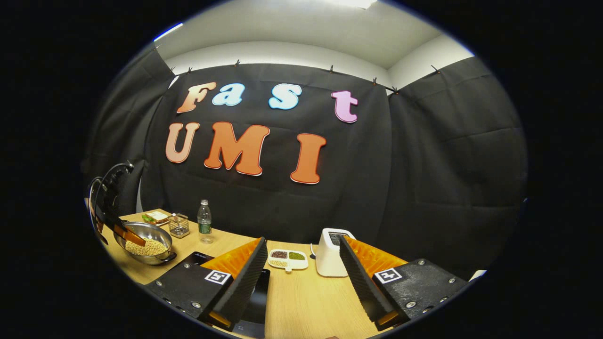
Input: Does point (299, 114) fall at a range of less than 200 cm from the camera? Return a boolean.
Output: True
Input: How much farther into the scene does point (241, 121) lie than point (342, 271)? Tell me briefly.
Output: 38.3 cm, approximately.
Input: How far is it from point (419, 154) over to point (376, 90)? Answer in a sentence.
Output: It comes to 64.6 cm.
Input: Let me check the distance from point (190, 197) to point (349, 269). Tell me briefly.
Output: Around 99.5 cm.
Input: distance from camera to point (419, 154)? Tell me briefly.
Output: About 68.0 cm.
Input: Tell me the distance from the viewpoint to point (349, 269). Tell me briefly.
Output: Estimated at 10.2 cm.
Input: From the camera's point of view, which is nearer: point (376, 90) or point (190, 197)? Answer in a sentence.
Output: Point (190, 197) is nearer.
